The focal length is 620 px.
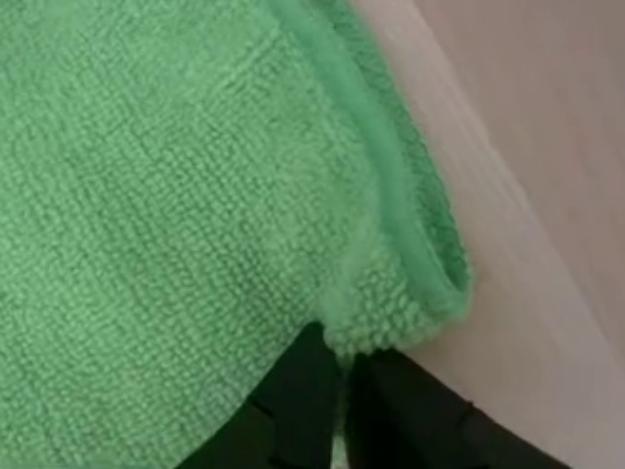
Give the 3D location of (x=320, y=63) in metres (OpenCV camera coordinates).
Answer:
(0.001, -0.029, 0.107)

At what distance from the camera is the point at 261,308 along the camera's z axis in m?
0.10

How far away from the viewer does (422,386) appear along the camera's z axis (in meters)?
0.08

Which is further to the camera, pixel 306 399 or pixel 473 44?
pixel 473 44

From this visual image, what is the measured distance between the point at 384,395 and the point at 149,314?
0.05 metres

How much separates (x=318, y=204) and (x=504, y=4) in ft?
0.15

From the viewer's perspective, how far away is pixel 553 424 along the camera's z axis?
98mm

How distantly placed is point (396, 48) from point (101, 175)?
0.06 m

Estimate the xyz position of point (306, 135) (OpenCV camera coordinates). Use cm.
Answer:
(-0.1, -1.7, 10.6)

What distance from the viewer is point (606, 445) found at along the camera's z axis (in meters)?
0.10

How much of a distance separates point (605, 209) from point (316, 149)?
48mm

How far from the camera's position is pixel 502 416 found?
99 mm

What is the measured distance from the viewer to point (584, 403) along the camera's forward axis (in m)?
0.10

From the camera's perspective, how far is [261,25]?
0.11 metres

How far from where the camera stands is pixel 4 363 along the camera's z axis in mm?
107

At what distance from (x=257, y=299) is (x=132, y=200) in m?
0.03

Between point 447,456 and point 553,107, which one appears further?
point 553,107

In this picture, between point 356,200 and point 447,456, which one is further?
point 356,200

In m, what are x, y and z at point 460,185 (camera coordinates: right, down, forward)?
(0.024, -0.008, 0.104)

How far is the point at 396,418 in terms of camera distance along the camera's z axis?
0.07 m
